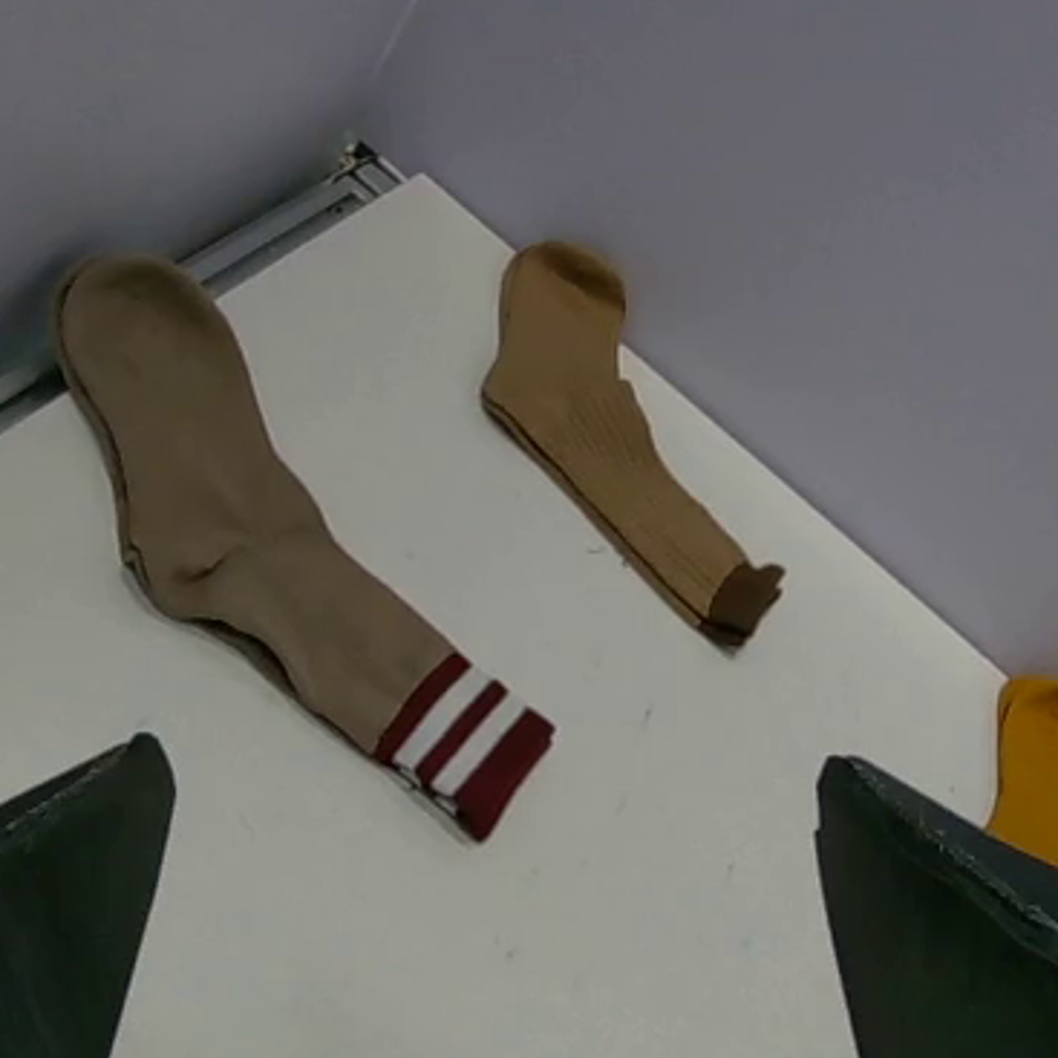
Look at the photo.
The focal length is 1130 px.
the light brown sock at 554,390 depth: 66.0 centimetres
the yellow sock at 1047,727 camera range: 75.0 centimetres
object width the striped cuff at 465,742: 6.0 centimetres
